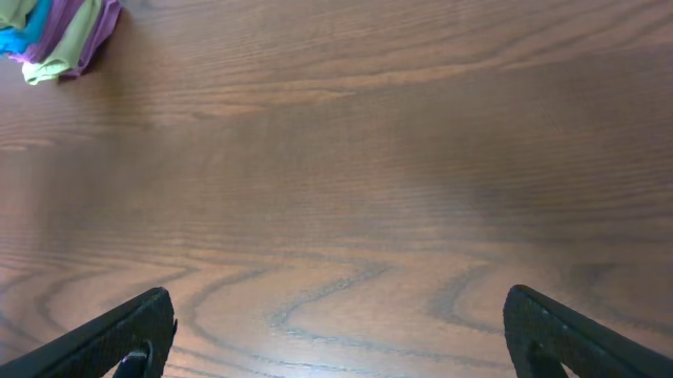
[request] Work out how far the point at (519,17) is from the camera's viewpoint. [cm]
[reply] 32.7 cm
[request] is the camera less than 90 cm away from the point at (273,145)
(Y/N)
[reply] Y
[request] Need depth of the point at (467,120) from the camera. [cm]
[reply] 30.8 cm
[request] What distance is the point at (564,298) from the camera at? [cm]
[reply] 23.9 cm
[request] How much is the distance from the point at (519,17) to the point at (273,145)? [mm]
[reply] 275 mm
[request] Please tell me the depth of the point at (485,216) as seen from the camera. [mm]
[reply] 275 mm
